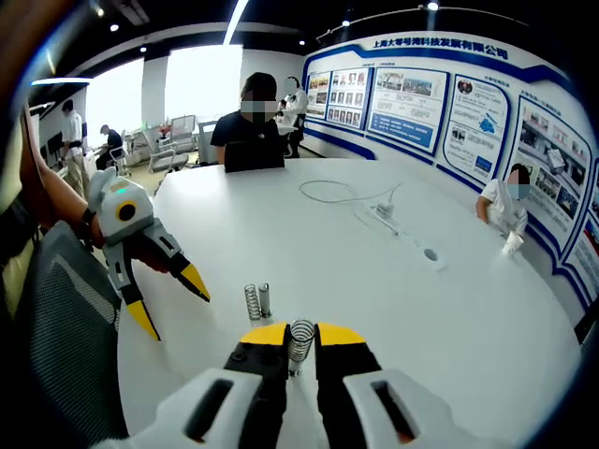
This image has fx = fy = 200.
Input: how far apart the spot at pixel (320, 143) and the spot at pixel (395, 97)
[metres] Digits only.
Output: 2.04
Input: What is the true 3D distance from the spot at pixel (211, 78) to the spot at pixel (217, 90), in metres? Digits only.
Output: 0.34
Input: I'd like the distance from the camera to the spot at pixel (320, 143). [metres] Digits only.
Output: 3.76
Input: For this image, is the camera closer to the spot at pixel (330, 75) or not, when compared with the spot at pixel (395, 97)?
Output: no
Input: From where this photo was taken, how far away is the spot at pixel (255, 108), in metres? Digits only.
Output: 0.85
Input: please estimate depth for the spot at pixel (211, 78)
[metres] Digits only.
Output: 2.92
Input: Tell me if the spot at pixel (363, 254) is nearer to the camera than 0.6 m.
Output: yes
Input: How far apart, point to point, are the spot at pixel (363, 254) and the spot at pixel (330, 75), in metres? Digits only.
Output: 3.92
